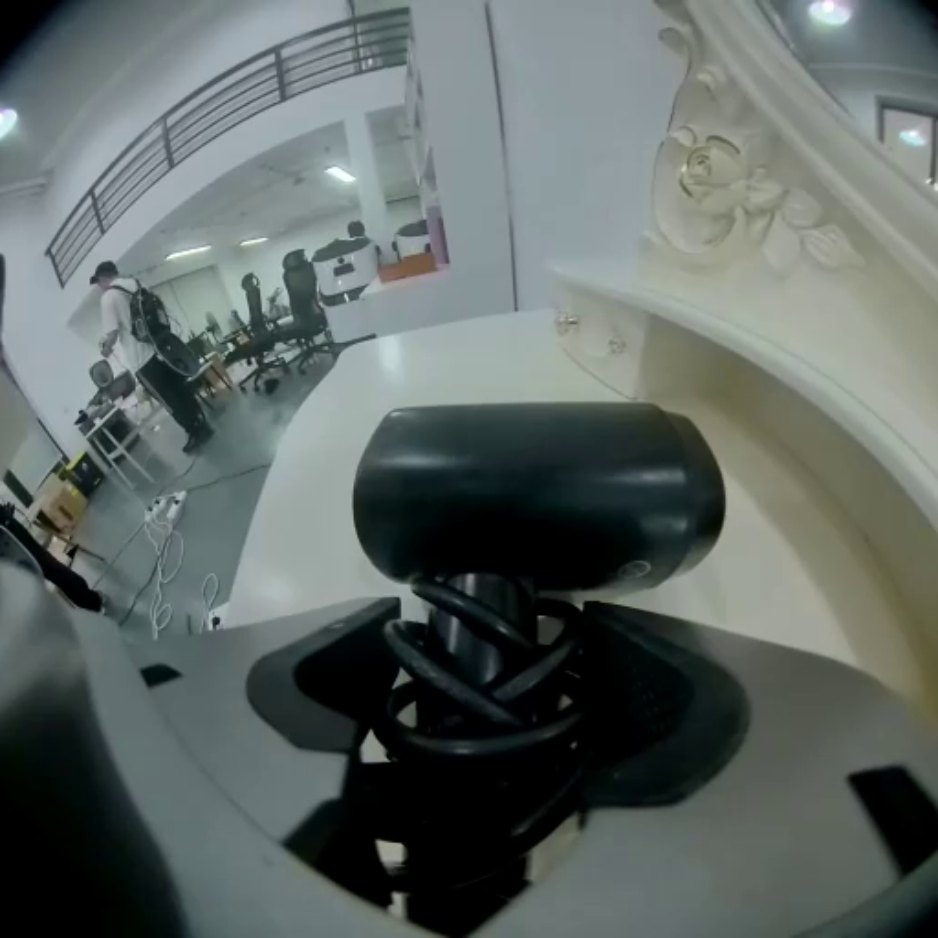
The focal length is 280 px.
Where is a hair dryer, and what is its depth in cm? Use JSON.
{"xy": [537, 493], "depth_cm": 7.3}
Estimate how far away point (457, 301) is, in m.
1.03
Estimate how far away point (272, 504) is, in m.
0.17
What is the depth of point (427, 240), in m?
1.82
